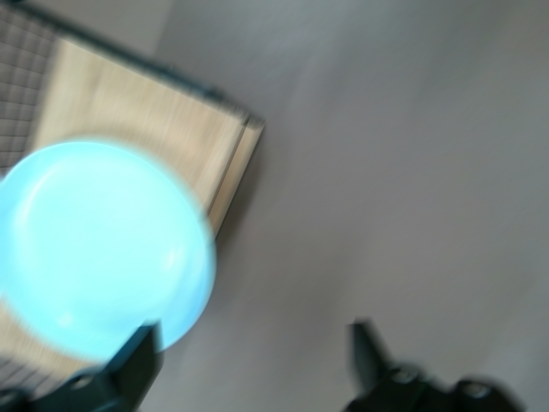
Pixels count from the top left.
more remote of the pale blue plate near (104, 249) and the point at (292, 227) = the point at (292, 227)
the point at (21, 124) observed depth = 42.5 cm
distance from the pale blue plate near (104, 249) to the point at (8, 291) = 8.2 cm
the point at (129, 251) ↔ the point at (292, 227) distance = 21.6 cm
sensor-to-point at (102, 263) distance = 27.7 cm
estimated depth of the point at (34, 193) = 26.1 cm
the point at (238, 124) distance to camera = 25.3 cm
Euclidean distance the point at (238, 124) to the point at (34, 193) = 17.1 cm
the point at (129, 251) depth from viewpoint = 27.4 cm
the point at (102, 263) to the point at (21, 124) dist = 28.2 cm
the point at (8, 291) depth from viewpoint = 26.7 cm
